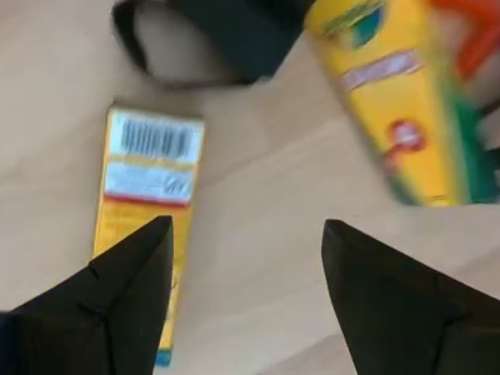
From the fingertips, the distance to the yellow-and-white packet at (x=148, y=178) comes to 0.070 m.
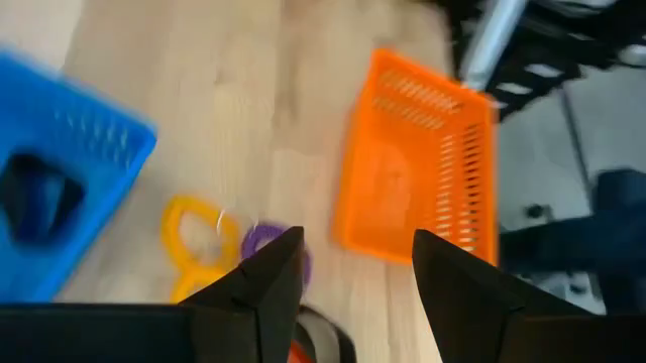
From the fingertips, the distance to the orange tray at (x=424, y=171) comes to 0.271 m.
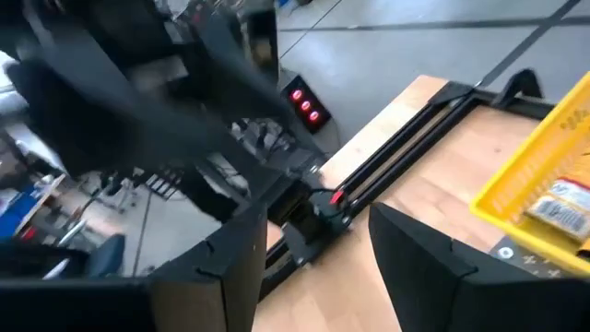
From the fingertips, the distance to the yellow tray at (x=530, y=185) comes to 0.196 m.
